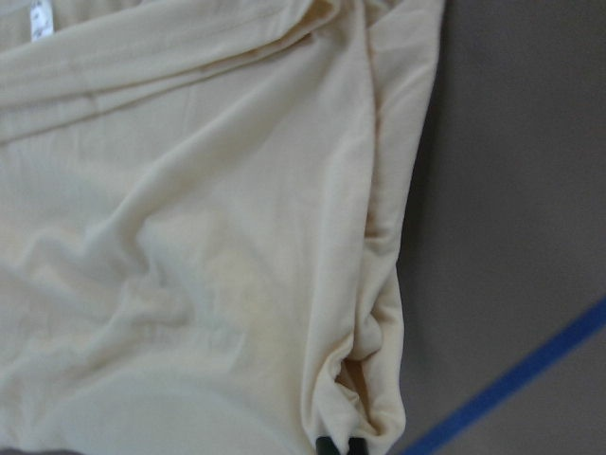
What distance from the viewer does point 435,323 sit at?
0.216m

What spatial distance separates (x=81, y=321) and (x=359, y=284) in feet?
0.571

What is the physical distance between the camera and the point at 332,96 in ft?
0.698

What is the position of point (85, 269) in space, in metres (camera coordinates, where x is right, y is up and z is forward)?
(-0.127, -0.025, 0.255)

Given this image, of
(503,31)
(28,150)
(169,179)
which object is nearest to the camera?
(503,31)

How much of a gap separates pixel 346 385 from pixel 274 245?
2.93 inches

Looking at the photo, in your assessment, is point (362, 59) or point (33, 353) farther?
point (33, 353)

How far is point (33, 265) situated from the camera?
26.3 centimetres

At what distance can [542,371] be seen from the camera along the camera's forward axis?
20.5 centimetres

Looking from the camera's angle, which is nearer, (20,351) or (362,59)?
(362,59)

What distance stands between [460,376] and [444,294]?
0.042 metres

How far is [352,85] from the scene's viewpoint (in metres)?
0.208

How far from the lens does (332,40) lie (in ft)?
0.688

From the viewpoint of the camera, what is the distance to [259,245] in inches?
8.71

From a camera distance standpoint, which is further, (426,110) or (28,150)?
(28,150)

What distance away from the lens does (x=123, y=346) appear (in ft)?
0.822

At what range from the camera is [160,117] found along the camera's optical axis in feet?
0.783

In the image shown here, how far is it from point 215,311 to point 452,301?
11.9 cm

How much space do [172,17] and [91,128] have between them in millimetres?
79

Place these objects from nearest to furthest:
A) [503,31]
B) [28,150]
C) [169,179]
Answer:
[503,31]
[169,179]
[28,150]

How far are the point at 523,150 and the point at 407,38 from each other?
0.073 meters

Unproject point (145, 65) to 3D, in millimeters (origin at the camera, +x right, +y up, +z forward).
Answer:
(-85, 86, 235)

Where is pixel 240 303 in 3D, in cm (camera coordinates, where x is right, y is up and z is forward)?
(-3.2, -3.9, 22.1)
